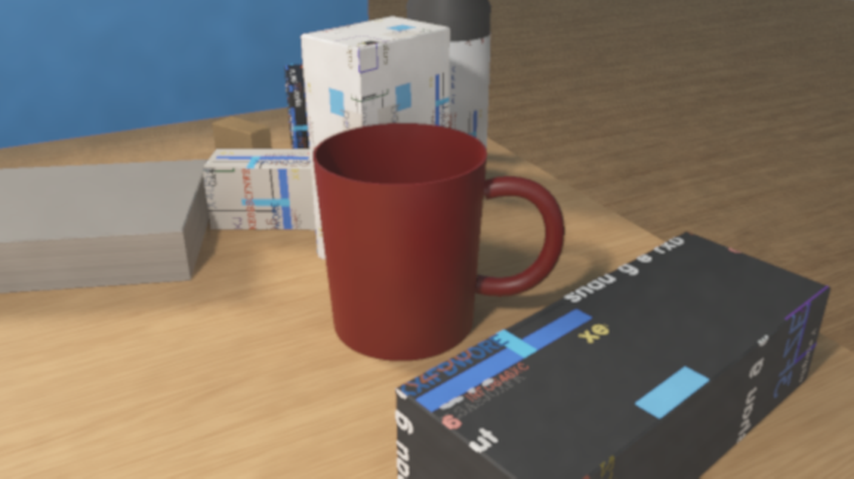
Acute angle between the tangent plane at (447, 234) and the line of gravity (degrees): 3
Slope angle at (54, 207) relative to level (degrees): 0
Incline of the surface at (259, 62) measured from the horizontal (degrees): 90
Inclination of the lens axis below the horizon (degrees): 28
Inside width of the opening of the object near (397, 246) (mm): 79
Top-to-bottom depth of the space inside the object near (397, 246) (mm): 88
